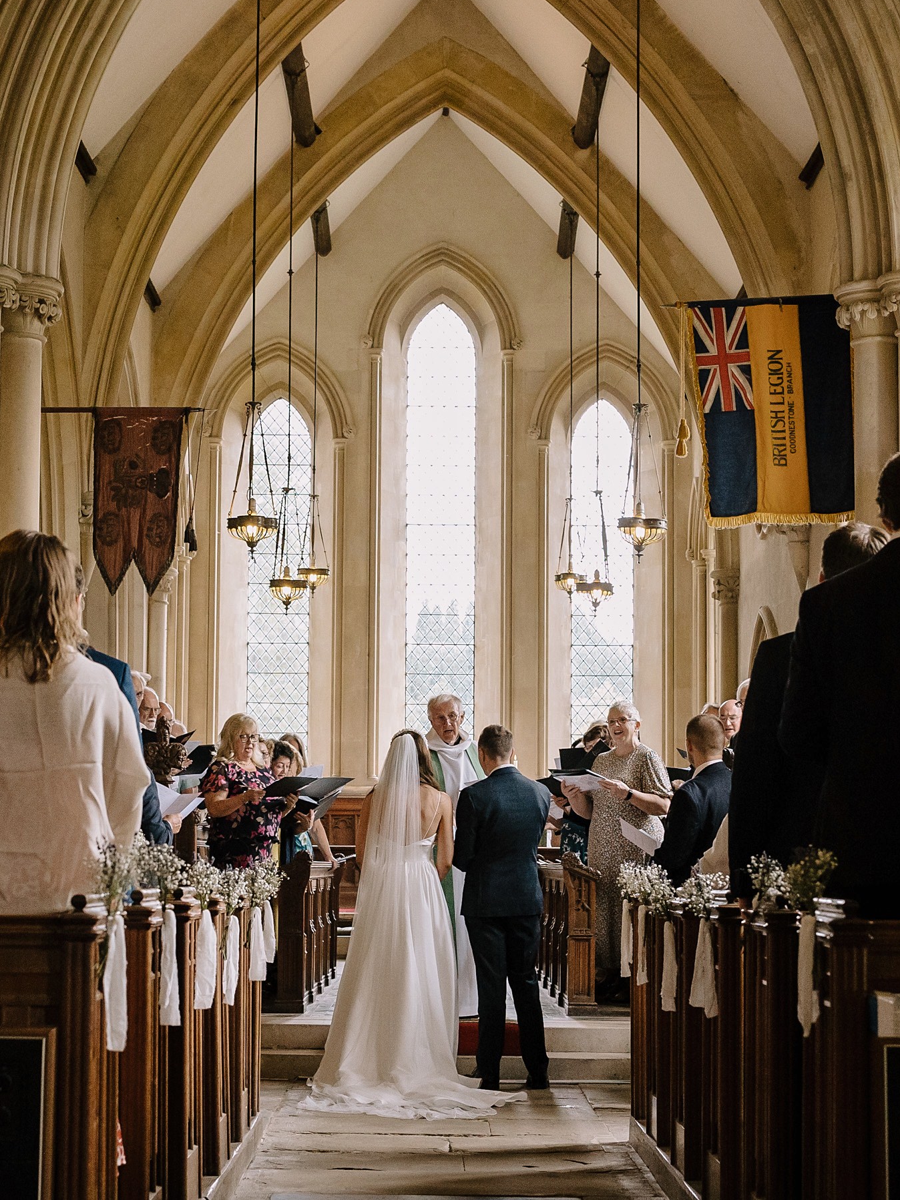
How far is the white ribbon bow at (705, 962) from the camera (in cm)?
540.2
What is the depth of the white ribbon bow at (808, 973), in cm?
397.5
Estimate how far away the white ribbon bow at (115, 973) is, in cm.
436.3
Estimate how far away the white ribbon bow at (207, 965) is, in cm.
576.6
